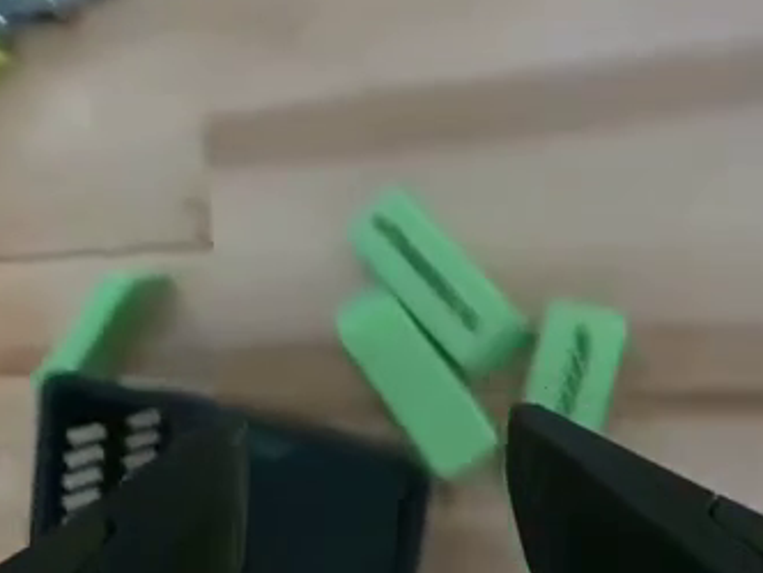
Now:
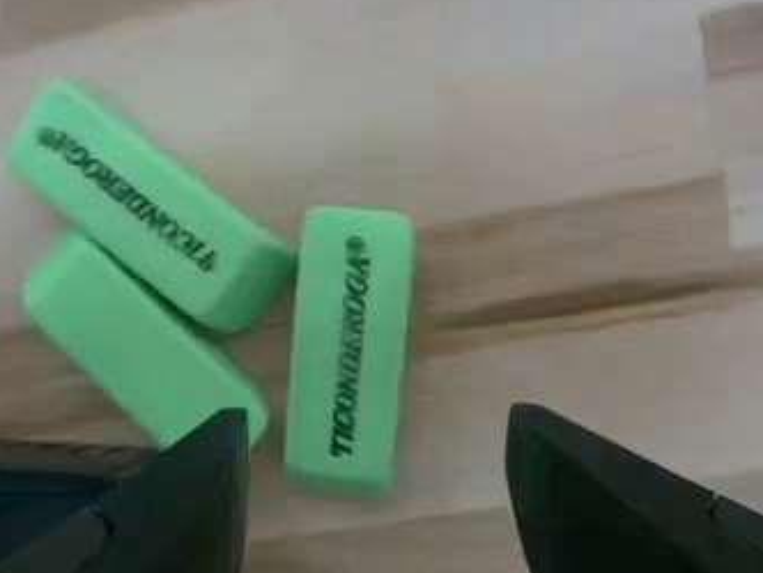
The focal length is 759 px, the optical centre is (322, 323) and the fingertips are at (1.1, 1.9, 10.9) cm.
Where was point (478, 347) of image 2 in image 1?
[660, 417]
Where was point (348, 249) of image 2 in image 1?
[576, 333]
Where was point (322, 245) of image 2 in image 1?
[558, 326]
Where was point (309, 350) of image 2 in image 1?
[535, 399]
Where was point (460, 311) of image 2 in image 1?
[652, 390]
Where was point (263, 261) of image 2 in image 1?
[513, 331]
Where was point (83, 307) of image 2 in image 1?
[379, 340]
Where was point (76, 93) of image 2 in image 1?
[404, 195]
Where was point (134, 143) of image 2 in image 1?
[437, 236]
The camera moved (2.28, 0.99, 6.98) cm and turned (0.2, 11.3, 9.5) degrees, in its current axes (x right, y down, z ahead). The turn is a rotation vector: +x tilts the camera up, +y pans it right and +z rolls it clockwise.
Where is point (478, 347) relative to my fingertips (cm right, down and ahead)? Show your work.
Match in image 1: (660, 417)
Lens distortion: small, but the shift is too small to rely on once the turn is undone
Depth by eye ≈ 15.3 cm
Right of the camera = (x − centre x) × depth / focal length = (478 − 322) × 15.3 / 759 = 3.1 cm
Down from the camera = (y − centre y) × depth / focal length = (347 − 323) × 15.3 / 759 = 0.5 cm
From the fingertips = (right, down, depth) − fingertips = (3.1, 0.5, 15.3) − (1.1, 1.9, 10.9) = (2.0, -1.4, 4.4) cm
Between the fingers? no
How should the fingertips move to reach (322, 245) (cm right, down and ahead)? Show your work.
Match in image 1: (558, 326)
Lens distortion: small
With the camera's turn undone = (558, 326) rotated by (-0.2, -11.3, -9.5) degrees = (400, 303)
Shift in x = 400 − 322 = 78 px
Pixels from centre = 400 − 322 = 78 px
Depth = (focal length × move right − pixels from centre × move ahead) / shift = (759 × 2.28 − 78 × 6.98) / 78 = (1730.52 − 544.44) / 78 = 1186.08 / 78 = 15.2 cm
Right of the camera = (x − centre x) × depth / focal length = (322 − 322) × 15.2 / 759 = 0.0 cm
Down from the camera = (y − centre y) × depth / focal length = (245 − 323) × 15.2 / 759 = -1.6 cm
From the fingertips = (right, down, depth) − fingertips = (0.0, -1.6, 15.2) − (1.1, 1.9, 10.9) = (-1.1, -3.5, 4.3) cm
Between the fingers? no
